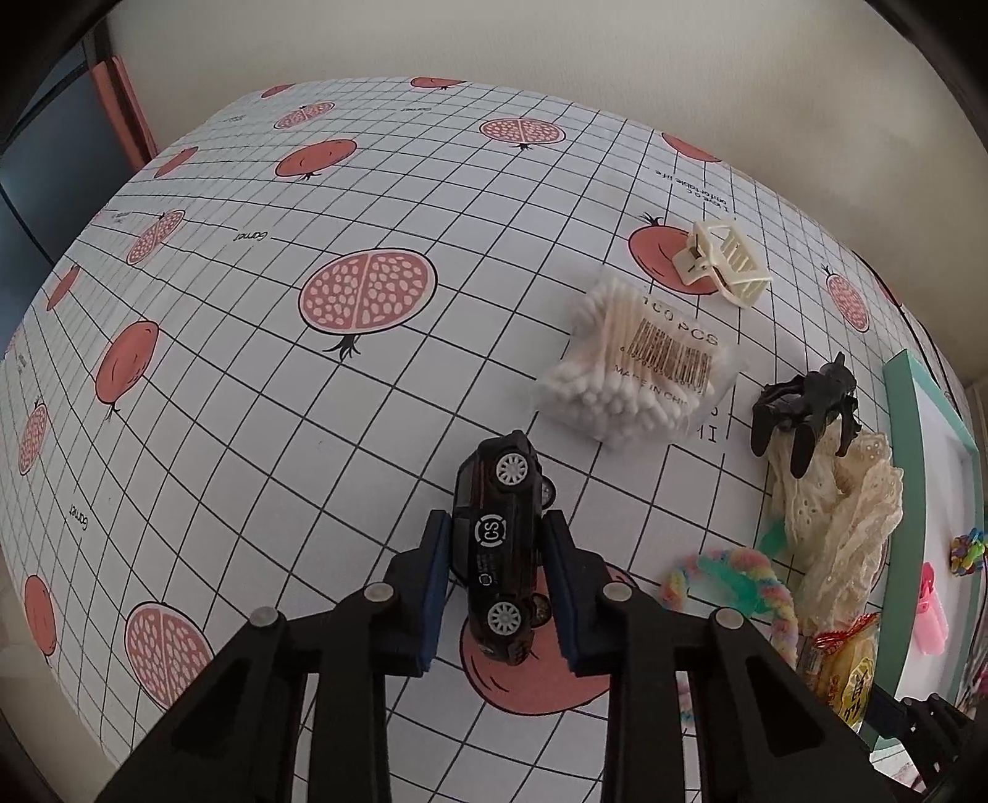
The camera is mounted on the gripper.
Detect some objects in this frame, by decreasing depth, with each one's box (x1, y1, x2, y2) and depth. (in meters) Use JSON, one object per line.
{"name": "beige plastic hair clip", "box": [672, 220, 771, 308], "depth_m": 0.169}
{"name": "cotton swab pack", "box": [537, 278, 740, 444], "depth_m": 0.123}

